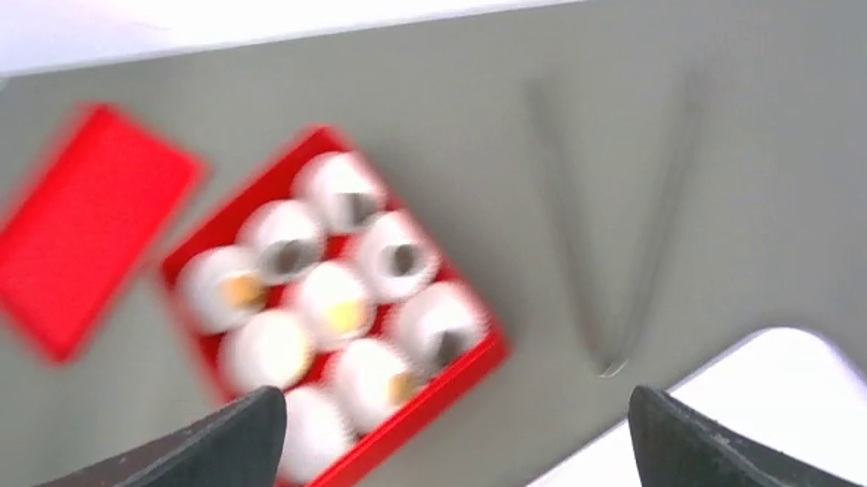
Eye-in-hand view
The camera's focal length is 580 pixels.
- With 12 o'clock as straight ahead, which is closer to the direction of the paper cup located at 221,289 for a viewer at the camera looking where it looks: 3 o'clock or 9 o'clock?
[A] 9 o'clock [B] 3 o'clock
- A
- To bring the red box located at 273,186 to the middle of the view, should the image content be dragged right or left?
[A] left [B] right
- B
- Suppose the planner flips the frame vertically. Which side, left or right, holds the red box located at 273,186?
[A] right [B] left
- B
